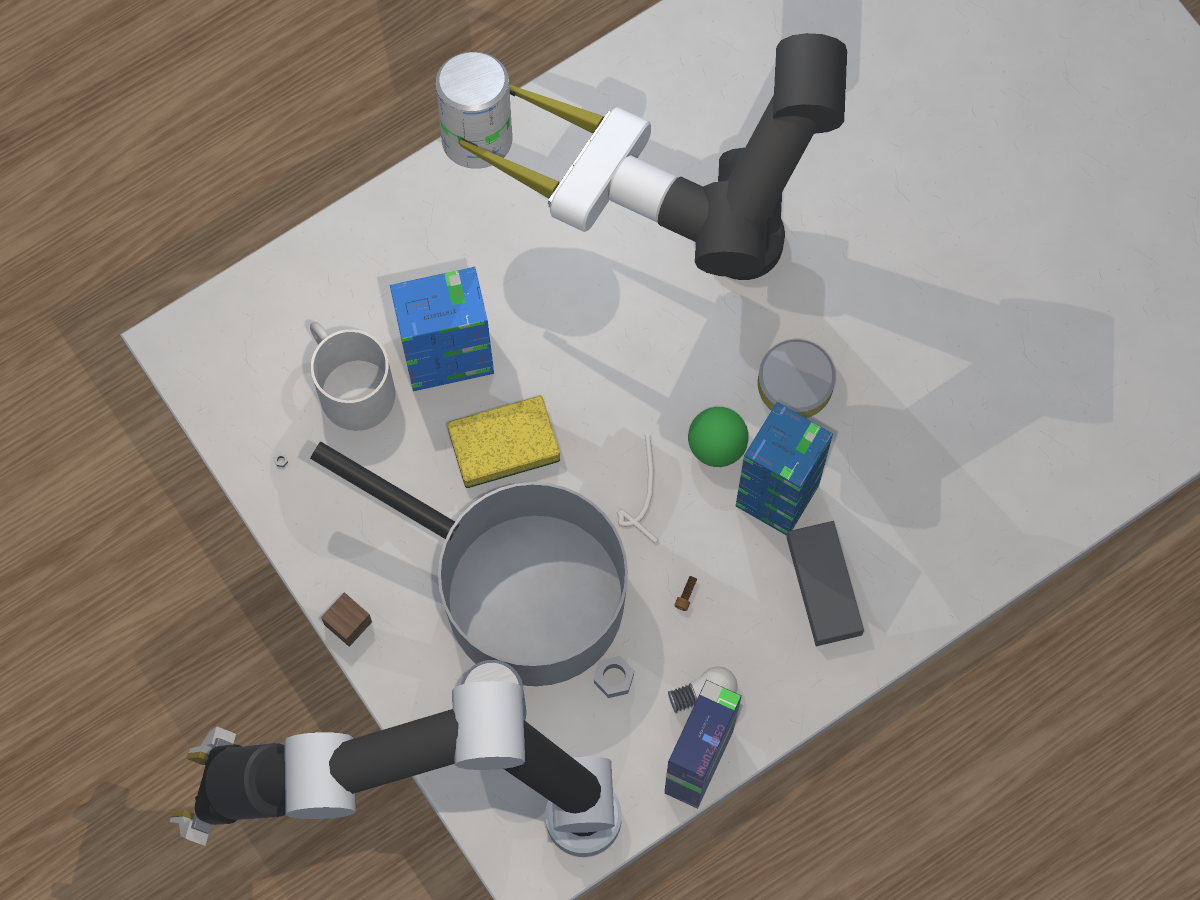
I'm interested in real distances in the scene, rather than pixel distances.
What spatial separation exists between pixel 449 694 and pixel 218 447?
0.383 metres

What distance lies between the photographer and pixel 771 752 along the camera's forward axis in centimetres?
289.4

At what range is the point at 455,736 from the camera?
234.6 cm

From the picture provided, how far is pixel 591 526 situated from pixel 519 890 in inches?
15.69

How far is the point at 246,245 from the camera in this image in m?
3.849

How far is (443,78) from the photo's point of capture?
8.934ft

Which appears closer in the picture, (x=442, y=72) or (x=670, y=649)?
(x=442, y=72)

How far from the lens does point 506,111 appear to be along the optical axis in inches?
108.11

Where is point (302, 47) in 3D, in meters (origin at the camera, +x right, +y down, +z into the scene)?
(-0.435, -0.589, 3.940)

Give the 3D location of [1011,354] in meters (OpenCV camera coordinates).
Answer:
(0.463, -0.107, 3.027)

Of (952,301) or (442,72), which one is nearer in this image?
(442,72)

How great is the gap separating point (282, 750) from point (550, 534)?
581 millimetres

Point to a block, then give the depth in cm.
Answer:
(346, 619), 290.0 cm

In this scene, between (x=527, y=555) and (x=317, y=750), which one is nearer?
(x=317, y=750)

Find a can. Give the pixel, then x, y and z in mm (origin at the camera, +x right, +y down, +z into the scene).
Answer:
[797, 377], at (219, -80, 2982)

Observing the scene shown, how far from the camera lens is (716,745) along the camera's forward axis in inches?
106.53

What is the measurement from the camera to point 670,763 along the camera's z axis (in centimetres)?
270.7

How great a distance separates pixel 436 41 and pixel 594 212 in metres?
1.306

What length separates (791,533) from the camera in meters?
2.938
